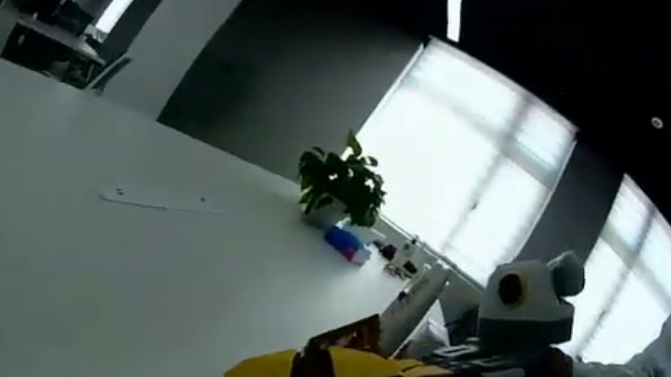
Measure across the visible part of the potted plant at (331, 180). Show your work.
Physical span ~ 32.6 cm
Endpoints: (300, 182), (381, 177)
Span in the image = sqrt((381 - 300)**2 + (182 - 177)**2) = 81 px
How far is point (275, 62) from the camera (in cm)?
297.6
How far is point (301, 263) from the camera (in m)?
0.629
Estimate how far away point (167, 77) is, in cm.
250.4
